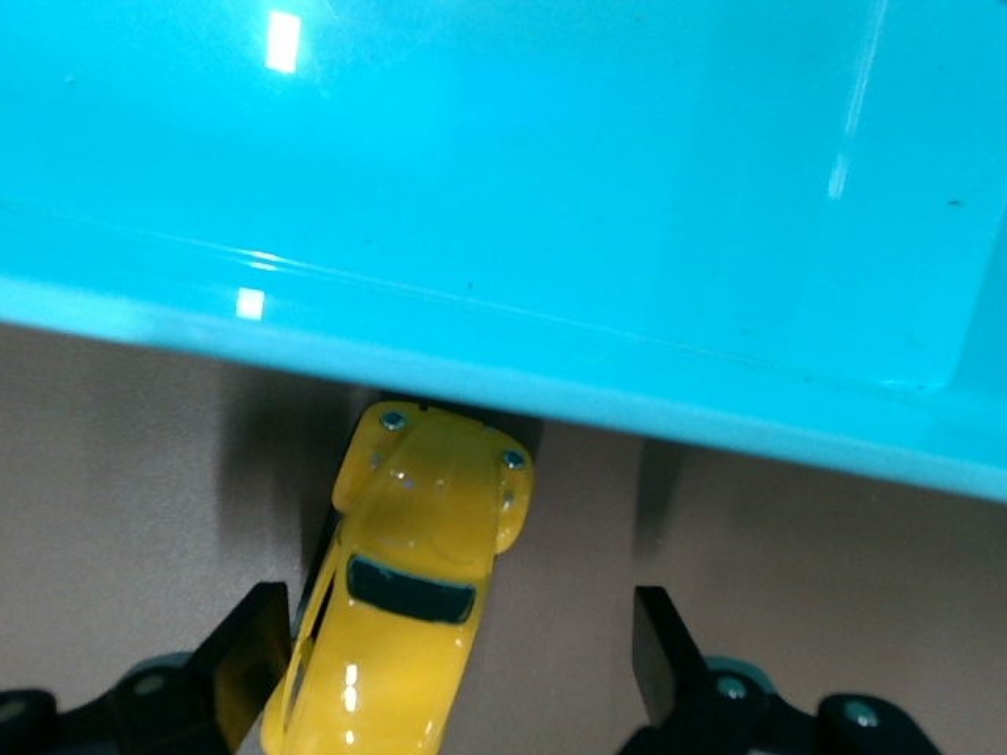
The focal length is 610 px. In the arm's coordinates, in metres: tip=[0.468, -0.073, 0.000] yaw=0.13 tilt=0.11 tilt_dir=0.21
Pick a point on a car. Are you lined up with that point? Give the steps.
Car: at (411, 598)
Spot straight below the gripper: (466, 601)
Error right in the image ≈ -0.014 m
Error up in the image ≈ 0.012 m
Image right, in the arm's axes = (cos(yaw), sin(yaw)) = (cos(0.13), sin(0.13)) = (0.992, 0.130)
Image up, in the arm's axes = (-sin(yaw), cos(yaw)) = (-0.130, 0.992)
Move = error right × image right + error up × image up = -0.014 × (0.992, 0.130) + 0.012 × (-0.130, 0.992) = (-0.015, 0.010) m
Target = tip + move = (0.468, -0.073) + (-0.015, 0.010) = (0.453, -0.063) m
Length of the move = √((-0.015)² + 0.010²) = 0.018 m
Lined up (within 0.02 m)? 0.018 < 0.02, so yes
